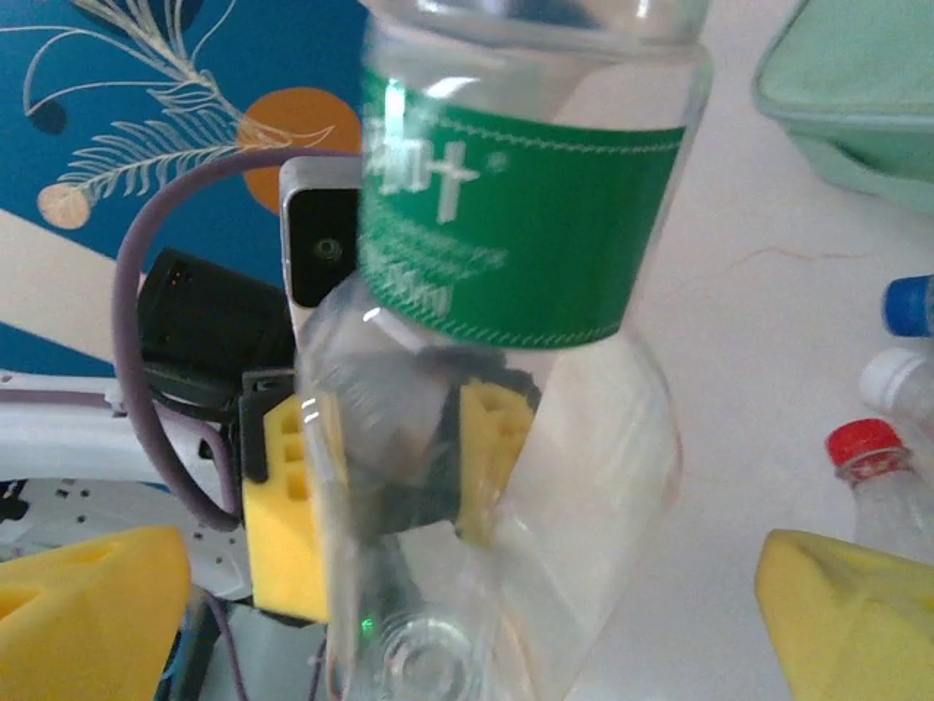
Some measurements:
Operator: You're trying to reach the bottle at <867, 451>. Move left or right?
Robot: The answer is right.
Operator: What's the distance to the bottle at <867, 451> from the camera position? No need to be exact.
Robot: Approximately 258 mm.
